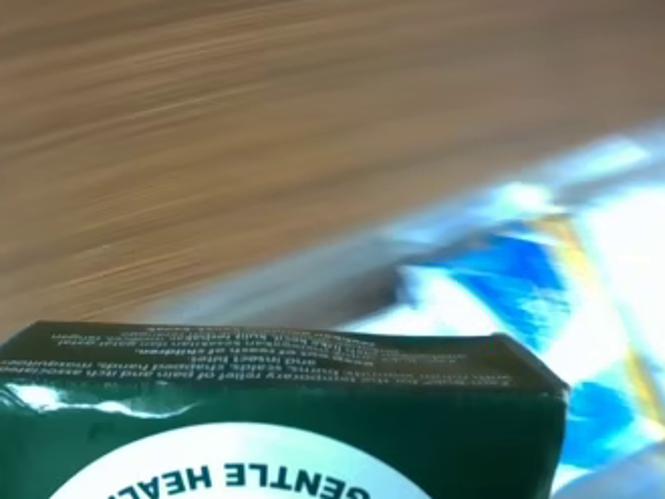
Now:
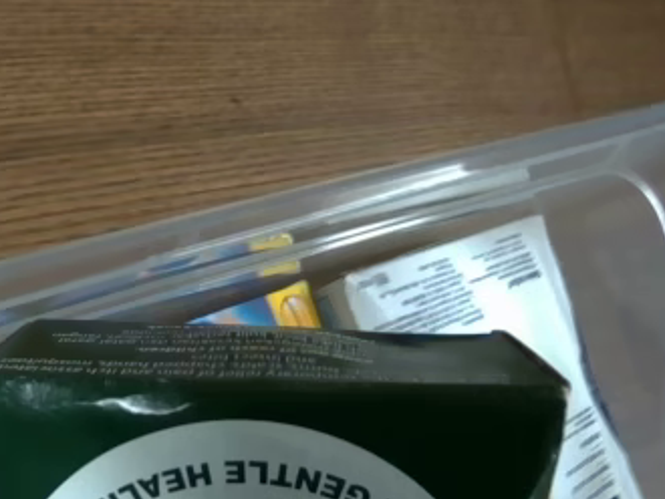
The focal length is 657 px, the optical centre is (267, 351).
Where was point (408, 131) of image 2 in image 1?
[606, 123]
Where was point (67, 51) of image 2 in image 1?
[408, 106]
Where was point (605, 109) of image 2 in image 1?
out of view
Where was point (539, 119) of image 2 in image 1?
out of view
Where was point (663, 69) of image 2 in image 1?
out of view
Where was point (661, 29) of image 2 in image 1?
out of view
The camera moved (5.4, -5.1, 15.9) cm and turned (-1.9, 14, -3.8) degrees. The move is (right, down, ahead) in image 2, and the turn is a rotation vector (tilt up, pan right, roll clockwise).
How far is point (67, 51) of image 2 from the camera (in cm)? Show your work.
Same point in image 1: (408, 106)
Lens distortion: small
Without the rotation = (408, 106) rotated by (1.9, -14, 3.8) degrees = (263, 92)
Shift in x = 263 - 67 = 196 px
Pixels from centre = 263 - 267 = -4 px
Depth = (focal length * move right - pixels from centre * move ahead) / shift = (657 * 5.4 - (-4) * 15.9) / 196 = (3547.8 - (-63.6)) / 196 = 3611.4 / 196 = 18.4 cm
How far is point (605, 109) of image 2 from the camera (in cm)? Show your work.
Same point in image 1: out of view, so can't triangulate
Estimated depth ≈ 27.7 cm
